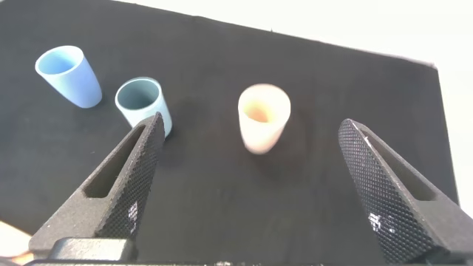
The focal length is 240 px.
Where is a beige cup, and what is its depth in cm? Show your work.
Location: (263, 102)
Opposite edges: (264, 84), (264, 153)
Span in pixels = 153 − 84 = 69 px
Physical span ≈ 12.2 cm
Distance from the camera = focal length × physical span ÷ span in pixels = 240 × 12.2 ÷ 69 = 42.4 cm
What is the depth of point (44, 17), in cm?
66.8
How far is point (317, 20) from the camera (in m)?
0.57
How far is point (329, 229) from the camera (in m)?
0.37
